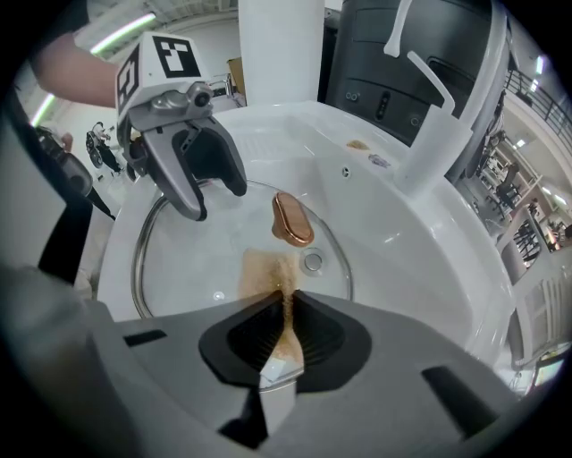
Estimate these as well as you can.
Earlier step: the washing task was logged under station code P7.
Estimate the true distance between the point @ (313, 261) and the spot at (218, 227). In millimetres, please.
225 mm
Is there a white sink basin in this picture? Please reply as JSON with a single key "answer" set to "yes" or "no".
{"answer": "yes"}
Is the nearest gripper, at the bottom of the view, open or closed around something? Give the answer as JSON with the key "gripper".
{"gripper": "closed"}
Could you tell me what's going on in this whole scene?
Two grippers are working over a white sink, with a round clear lid that has a copper-coloured handle lying in the basin. The nearer gripper is pinching something tan, while the other reaches in from the left. A large room with bright ceiling lights is visible in the background.
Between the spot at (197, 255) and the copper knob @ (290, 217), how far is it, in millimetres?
249 mm
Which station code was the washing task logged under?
Station code P7
